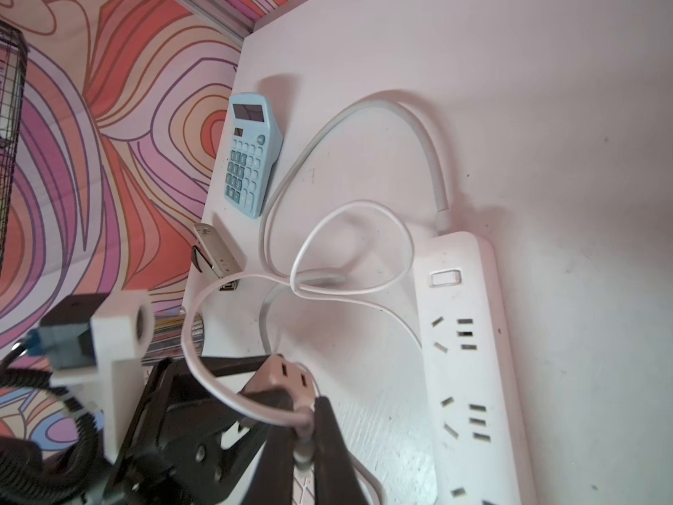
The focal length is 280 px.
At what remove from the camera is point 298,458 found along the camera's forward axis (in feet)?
0.265

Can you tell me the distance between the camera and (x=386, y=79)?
26.5 centimetres

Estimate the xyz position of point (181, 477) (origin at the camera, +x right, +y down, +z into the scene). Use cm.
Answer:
(-9.6, 12.9, 16.5)

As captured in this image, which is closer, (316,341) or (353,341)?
(353,341)

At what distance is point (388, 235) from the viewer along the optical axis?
24.1 centimetres

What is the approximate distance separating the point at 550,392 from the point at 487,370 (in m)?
0.034

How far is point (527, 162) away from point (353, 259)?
0.140 metres

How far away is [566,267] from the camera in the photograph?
0.163m

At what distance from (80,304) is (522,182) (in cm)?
26.6

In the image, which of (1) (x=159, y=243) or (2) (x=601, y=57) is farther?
(1) (x=159, y=243)

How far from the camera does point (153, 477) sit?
6.26 inches

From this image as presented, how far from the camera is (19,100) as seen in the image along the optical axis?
1.094 ft

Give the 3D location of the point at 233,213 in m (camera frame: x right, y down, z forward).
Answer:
(-0.170, -0.060, 0.446)

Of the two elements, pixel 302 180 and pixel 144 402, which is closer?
pixel 144 402

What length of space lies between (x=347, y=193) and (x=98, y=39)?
0.485m

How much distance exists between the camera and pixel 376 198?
0.834ft

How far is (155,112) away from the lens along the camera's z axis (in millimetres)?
484

